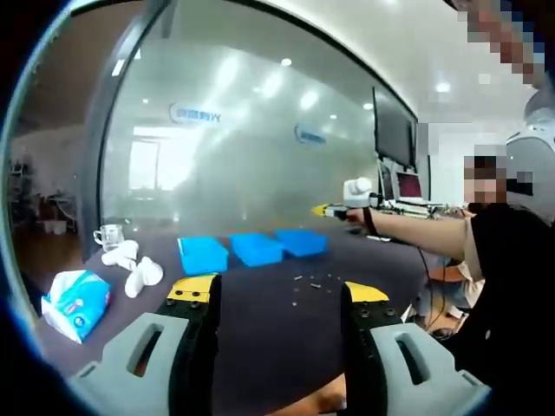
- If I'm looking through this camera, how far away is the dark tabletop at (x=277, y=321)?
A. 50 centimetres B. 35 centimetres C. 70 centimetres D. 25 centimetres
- D.
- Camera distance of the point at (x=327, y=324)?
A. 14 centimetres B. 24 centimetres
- B.
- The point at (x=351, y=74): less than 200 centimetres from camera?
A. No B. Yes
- B.
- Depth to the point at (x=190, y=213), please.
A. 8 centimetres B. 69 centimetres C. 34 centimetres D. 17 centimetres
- B.
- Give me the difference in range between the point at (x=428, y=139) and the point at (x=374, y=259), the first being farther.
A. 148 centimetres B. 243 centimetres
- B.
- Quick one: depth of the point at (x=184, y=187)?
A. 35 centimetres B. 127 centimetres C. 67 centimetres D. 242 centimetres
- C.
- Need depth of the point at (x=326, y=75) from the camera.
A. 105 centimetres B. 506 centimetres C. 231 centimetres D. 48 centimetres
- A.
